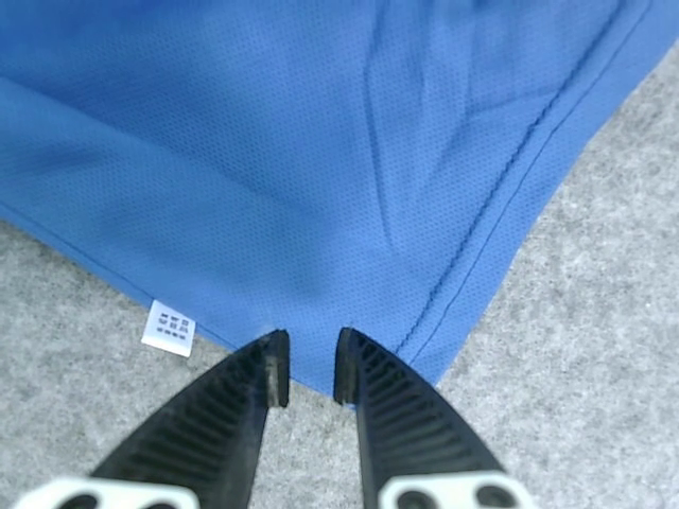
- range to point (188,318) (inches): 7
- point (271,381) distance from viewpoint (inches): 5
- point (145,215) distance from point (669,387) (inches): 8
